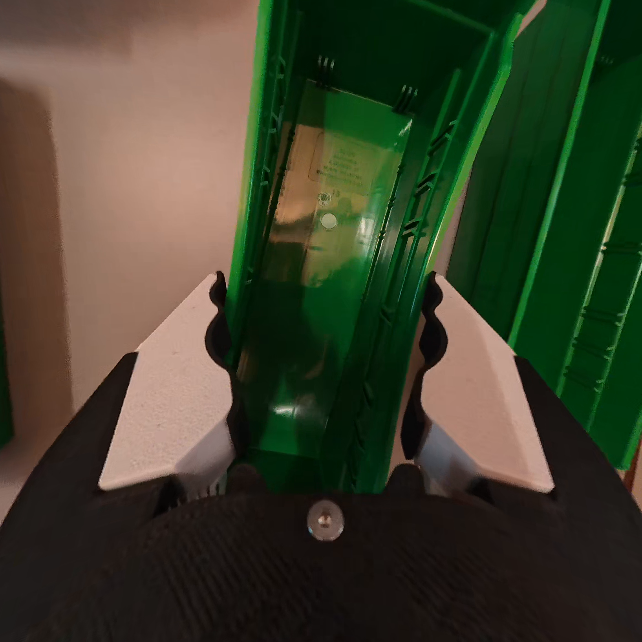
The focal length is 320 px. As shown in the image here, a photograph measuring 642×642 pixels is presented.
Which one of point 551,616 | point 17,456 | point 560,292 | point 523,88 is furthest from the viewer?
point 17,456

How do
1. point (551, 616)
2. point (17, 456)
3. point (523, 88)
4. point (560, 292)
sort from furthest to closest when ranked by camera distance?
point (17, 456), point (560, 292), point (523, 88), point (551, 616)

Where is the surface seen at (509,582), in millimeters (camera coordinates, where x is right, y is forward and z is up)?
(26, 46, -35)

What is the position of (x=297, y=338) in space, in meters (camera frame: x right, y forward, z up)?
(-0.017, 0.229, -0.010)

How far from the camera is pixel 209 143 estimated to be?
0.222 m

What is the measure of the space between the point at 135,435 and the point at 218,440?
17 millimetres

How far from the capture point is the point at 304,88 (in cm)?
19.4

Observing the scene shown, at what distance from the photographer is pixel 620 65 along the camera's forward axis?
0.693 ft

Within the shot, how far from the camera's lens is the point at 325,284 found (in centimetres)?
22.2

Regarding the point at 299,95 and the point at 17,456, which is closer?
the point at 299,95

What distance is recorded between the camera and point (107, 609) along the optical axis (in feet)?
0.145

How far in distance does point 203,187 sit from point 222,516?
232 millimetres

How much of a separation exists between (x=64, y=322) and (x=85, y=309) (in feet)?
0.061

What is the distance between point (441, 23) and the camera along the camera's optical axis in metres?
0.134

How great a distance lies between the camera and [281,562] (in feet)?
0.157

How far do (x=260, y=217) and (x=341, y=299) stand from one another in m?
0.085

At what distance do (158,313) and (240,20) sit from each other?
21.8cm

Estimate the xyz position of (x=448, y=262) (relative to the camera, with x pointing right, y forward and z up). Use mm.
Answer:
(108, 263, 52)

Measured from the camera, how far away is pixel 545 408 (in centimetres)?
7.3

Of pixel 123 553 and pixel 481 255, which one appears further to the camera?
pixel 481 255

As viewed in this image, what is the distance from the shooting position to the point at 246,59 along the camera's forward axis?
0.691 feet

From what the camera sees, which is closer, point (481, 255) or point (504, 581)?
point (504, 581)

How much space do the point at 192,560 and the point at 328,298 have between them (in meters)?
0.185
